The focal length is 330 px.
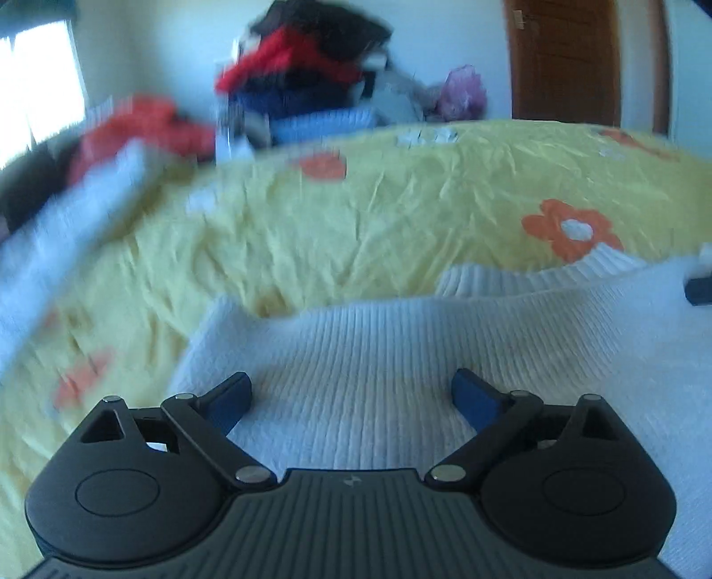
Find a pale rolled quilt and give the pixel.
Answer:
(67,223)

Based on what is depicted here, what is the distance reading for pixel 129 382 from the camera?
17.9 cm

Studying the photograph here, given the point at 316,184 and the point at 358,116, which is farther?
the point at 358,116

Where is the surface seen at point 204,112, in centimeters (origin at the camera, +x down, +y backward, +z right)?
(-133.9, -198.8, -106.4)

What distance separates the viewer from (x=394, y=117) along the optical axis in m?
1.441

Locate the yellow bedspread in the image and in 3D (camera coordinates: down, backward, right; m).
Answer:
(356, 214), at (-0.074, -0.295, 0.005)

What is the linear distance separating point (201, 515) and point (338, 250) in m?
0.225

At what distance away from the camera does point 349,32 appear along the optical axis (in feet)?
4.444

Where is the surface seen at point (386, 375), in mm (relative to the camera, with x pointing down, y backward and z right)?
(34, -137, 15)

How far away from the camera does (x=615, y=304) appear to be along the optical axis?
0.490ft

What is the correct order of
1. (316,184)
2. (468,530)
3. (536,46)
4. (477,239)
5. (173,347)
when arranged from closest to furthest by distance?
1. (468,530)
2. (173,347)
3. (477,239)
4. (316,184)
5. (536,46)

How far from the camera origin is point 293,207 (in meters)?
0.325

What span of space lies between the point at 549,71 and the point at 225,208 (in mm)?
2257

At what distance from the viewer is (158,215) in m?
0.379

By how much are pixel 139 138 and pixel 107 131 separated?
12.5 centimetres

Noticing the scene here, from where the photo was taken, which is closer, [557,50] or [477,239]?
[477,239]

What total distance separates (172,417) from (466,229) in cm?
24.0

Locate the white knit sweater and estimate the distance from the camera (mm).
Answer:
(401,356), 143 mm

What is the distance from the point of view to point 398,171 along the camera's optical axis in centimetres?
35.5

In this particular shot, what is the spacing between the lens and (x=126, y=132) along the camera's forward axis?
0.596 meters
